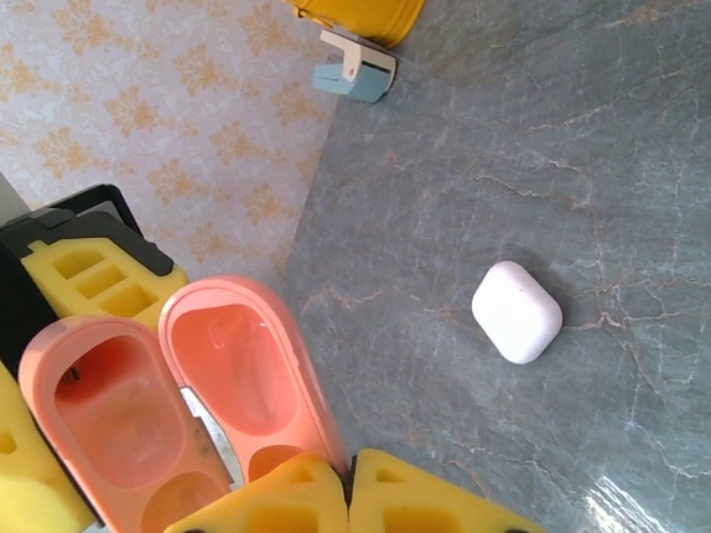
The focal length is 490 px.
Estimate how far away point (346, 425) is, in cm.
45.6
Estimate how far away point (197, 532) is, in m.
0.063
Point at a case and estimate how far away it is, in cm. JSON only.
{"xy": [250, 360], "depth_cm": 8.8}
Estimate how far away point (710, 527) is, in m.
0.195
